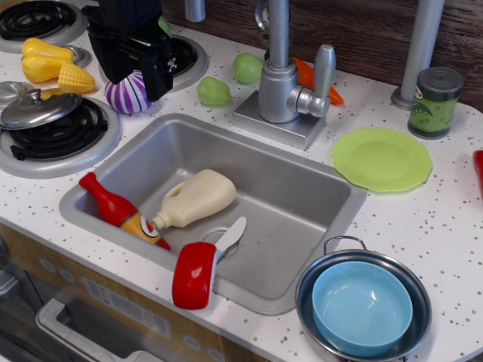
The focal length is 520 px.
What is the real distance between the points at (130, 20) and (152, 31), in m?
0.02
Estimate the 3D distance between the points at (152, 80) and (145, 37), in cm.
3.8
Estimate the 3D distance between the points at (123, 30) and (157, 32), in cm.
2.8
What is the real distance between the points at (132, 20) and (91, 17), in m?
0.05
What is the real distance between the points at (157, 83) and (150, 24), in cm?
5.0
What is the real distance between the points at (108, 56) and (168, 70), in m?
0.08
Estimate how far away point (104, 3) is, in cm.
43.3
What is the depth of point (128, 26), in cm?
44.2
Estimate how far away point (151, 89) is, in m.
0.47
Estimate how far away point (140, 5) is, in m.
0.44
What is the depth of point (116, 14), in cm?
43.3
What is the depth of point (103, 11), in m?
0.44
